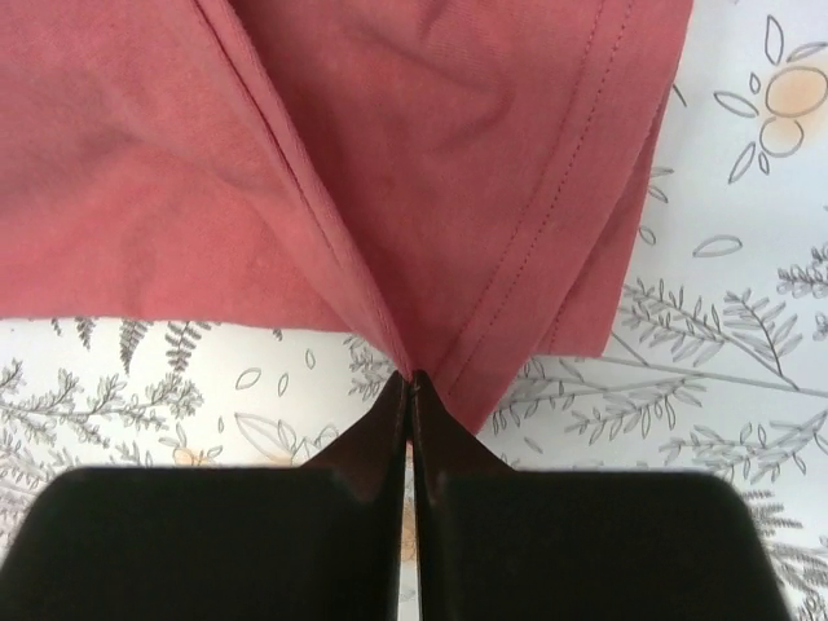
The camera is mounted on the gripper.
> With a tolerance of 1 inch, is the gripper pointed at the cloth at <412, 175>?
nope
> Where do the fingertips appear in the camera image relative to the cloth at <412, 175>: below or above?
below
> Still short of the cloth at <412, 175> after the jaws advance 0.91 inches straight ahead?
yep
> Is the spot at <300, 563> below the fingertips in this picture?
yep
